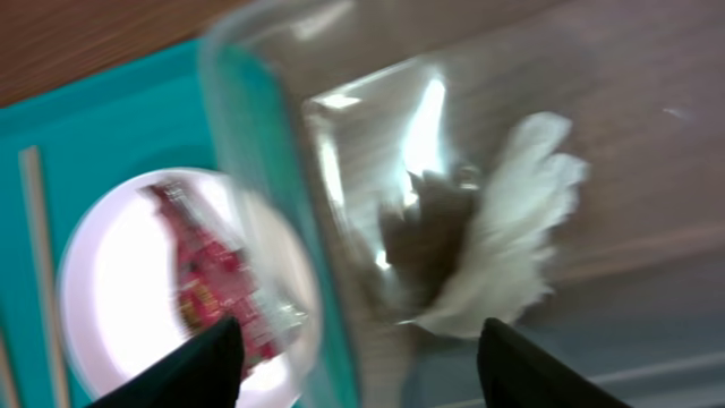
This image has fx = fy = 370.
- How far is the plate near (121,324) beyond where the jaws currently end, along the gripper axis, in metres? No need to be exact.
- Around 0.13 metres forward.
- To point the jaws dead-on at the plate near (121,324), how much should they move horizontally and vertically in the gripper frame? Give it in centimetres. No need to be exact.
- Shift 17 centimetres left and 12 centimetres down.
